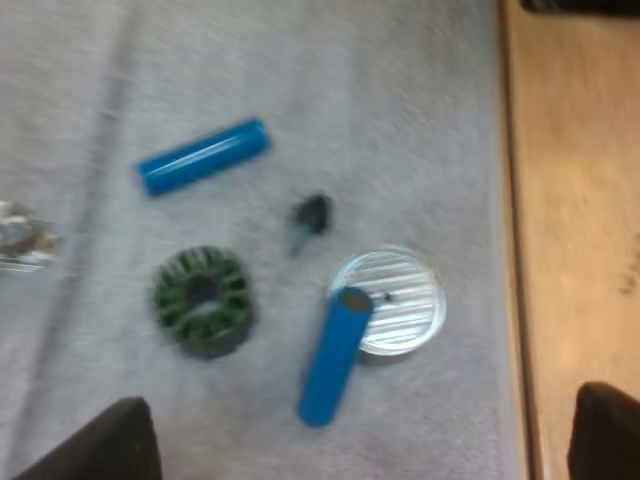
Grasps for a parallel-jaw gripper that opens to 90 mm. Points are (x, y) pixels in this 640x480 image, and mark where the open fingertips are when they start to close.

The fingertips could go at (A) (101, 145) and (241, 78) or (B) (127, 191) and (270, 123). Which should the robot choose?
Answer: B

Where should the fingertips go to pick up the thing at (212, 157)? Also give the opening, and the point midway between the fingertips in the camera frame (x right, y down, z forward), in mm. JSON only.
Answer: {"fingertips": [[189, 131], [221, 193]], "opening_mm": 39, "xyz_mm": [-64, -45, 307]}

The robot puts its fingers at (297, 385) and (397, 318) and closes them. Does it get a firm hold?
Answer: Yes

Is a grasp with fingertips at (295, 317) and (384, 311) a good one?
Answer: Yes

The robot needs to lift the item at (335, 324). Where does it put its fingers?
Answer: [[281, 327], [392, 372]]

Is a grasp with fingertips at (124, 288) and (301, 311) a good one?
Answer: Yes

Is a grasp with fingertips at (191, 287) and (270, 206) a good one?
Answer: No

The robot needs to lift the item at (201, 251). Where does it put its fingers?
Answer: [[143, 342], [273, 283]]

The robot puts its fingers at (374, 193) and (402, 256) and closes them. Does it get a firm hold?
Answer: No

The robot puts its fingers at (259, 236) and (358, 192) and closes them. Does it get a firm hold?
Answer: Yes

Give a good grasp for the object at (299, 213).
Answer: [[271, 218], [352, 225]]

